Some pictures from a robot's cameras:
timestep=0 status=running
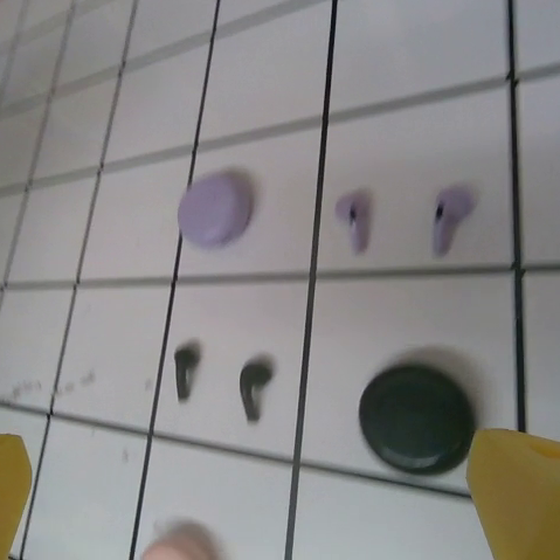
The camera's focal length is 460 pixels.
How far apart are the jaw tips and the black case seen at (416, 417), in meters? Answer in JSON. {"estimate_m": 0.130}
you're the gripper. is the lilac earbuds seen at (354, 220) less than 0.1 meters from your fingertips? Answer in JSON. {"estimate": false}
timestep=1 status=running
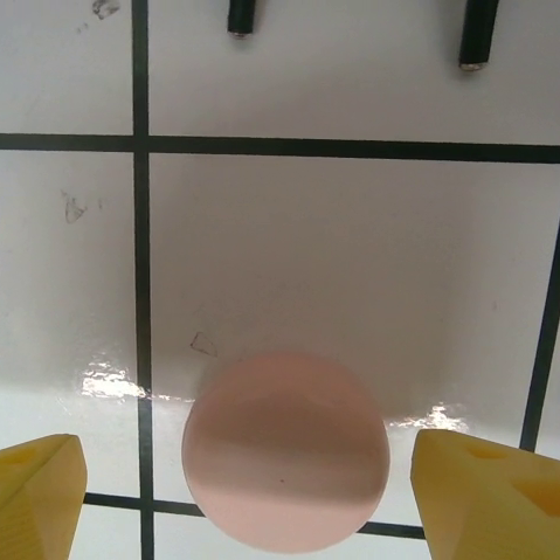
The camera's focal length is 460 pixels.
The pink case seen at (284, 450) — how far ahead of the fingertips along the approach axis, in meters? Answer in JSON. {"estimate_m": 0.011}
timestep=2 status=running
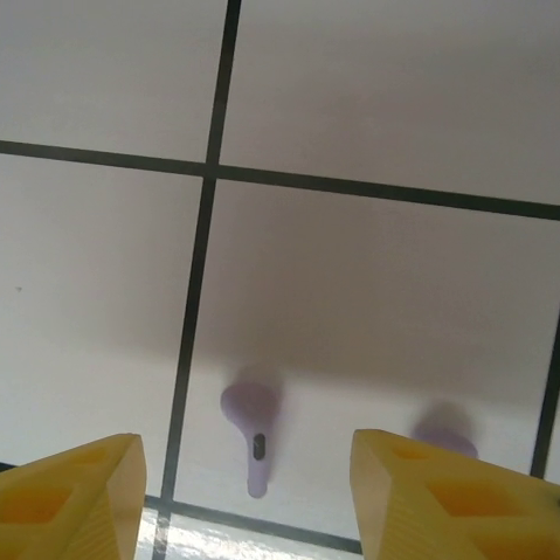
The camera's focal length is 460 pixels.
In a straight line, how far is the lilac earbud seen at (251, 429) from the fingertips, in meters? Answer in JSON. {"estimate_m": 0.040}
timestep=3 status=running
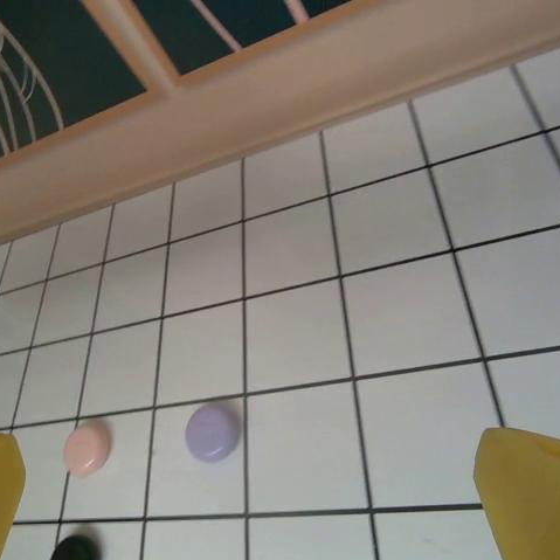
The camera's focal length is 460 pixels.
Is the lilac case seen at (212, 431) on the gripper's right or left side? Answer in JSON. {"estimate": "left"}
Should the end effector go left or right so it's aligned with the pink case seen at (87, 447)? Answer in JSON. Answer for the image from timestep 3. {"estimate": "left"}
